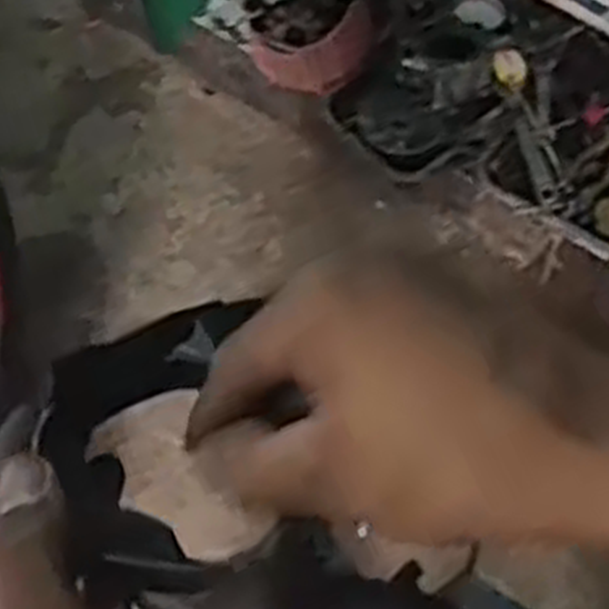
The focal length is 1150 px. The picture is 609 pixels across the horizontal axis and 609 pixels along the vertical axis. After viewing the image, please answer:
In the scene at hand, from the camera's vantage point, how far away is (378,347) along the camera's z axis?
292 millimetres

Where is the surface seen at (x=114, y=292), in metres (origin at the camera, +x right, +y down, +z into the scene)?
(-0.256, -0.019, 1.602)

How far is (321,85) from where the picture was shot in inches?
58.11

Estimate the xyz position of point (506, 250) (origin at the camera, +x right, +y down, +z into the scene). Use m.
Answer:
(0.267, -0.071, 1.520)

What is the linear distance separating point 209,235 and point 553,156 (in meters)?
0.472

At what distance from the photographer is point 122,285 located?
63.12 inches

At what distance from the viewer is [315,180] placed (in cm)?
160.3

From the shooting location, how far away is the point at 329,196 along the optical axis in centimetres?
160.1

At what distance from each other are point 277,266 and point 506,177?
0.330 meters

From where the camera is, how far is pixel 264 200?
158.4 cm

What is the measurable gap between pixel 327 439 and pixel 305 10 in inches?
46.71

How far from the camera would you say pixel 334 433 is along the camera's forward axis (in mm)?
300

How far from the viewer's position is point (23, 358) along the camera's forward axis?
1408 millimetres

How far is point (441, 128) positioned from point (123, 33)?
0.535m

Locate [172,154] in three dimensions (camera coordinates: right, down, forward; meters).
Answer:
(-0.184, -0.209, 1.619)

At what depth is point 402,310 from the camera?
0.969 ft
